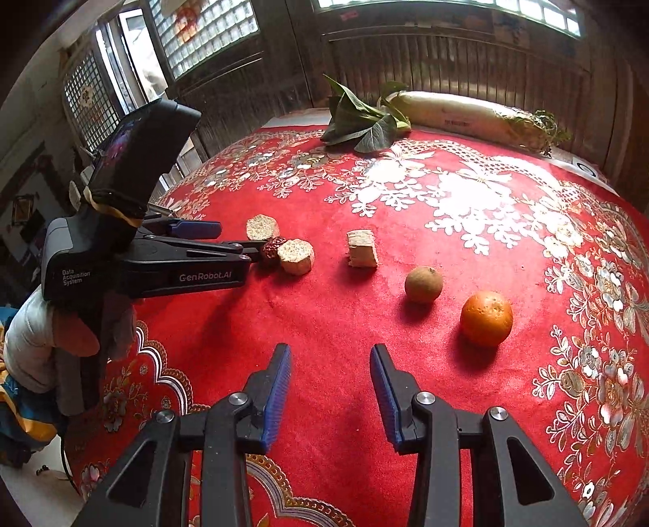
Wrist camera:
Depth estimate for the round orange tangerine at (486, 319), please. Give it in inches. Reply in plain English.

The distance between the lens and the round orange tangerine at (486, 319) is 4.6 inches.

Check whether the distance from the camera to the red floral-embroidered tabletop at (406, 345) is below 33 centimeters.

yep

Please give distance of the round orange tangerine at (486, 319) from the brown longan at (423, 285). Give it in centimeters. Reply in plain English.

The actual distance between the round orange tangerine at (486, 319) and the brown longan at (423, 285) is close to 4.5 centimeters.

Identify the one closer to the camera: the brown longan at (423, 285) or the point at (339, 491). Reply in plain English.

Comparing the brown longan at (423, 285) with the point at (339, 491), the nearer to the camera is the point at (339, 491).

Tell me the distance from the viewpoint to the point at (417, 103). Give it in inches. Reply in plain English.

From where the picture was taken, the point at (417, 103) is about 12.3 inches away.

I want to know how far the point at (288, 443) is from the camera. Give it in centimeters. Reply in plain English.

From where the picture was taken, the point at (288, 443) is about 12.2 centimeters away.

